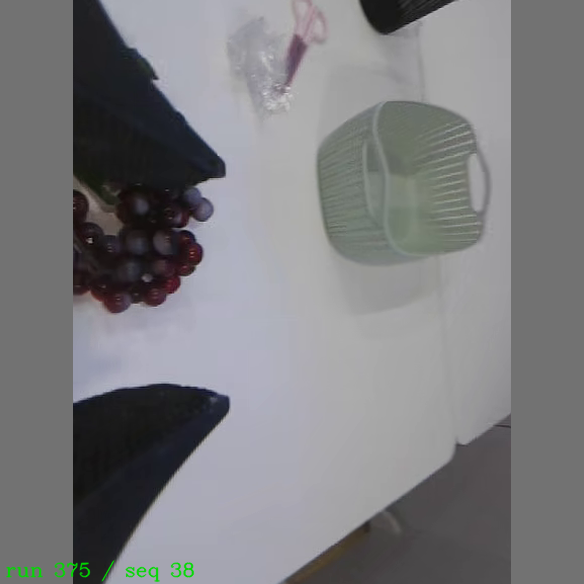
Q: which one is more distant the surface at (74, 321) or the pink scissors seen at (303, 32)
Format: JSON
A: {"estimate": "pink scissors seen at (303, 32)"}
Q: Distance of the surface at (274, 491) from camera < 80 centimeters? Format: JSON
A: {"estimate": true}
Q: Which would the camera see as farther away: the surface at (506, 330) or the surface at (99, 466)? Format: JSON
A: {"estimate": "surface at (506, 330)"}
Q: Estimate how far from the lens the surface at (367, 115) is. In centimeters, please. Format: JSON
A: {"estimate_cm": 46.0}
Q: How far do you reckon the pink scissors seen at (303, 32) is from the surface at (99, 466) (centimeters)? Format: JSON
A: {"estimate_cm": 53.0}
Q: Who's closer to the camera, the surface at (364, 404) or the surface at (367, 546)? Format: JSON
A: {"estimate": "surface at (364, 404)"}
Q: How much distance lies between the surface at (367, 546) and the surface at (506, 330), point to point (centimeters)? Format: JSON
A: {"estimate_cm": 95.7}
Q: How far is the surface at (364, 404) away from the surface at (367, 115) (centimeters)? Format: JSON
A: {"estimate_cm": 31.0}
